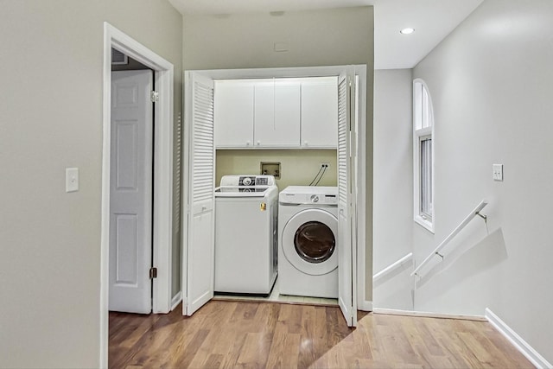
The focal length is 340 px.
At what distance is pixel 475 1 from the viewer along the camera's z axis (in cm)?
273

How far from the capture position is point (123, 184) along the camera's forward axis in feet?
8.93

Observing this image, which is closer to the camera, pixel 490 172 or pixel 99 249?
pixel 99 249

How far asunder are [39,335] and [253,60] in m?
2.44

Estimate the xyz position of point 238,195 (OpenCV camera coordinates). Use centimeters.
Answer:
(-36, 10, 316)

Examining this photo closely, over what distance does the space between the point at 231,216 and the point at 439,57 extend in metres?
2.85

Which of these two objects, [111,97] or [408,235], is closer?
[111,97]

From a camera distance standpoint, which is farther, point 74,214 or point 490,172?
point 490,172

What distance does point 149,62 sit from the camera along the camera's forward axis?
2.49 metres

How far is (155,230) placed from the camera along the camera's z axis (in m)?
2.73

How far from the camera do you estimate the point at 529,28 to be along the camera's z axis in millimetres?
2168

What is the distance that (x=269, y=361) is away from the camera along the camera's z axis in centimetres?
210

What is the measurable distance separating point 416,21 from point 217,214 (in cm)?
255

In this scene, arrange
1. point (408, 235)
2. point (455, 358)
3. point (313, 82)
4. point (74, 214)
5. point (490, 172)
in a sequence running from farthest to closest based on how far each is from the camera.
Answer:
1. point (408, 235)
2. point (313, 82)
3. point (490, 172)
4. point (455, 358)
5. point (74, 214)

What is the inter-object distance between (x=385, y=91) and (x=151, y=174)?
3424 mm

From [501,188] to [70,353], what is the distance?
9.65 ft

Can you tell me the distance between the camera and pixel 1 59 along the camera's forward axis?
1315 millimetres

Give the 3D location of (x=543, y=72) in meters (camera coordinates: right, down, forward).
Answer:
(1.60, -0.67, 2.04)

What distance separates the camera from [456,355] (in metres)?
2.16

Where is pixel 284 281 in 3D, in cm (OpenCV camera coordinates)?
(8, 91, 318)

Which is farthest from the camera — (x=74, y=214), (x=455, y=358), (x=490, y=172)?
(x=490, y=172)

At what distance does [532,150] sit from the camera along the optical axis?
2137 mm

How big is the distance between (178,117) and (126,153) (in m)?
0.53
